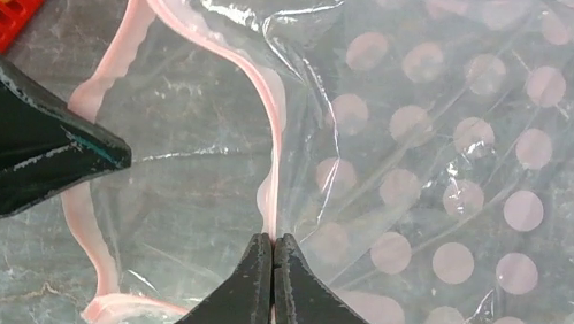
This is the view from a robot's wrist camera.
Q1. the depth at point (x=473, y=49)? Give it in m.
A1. 0.37

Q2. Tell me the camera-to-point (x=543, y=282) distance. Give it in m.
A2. 0.33

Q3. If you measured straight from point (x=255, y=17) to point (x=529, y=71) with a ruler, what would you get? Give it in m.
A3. 0.21

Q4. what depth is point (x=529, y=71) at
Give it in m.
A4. 0.36

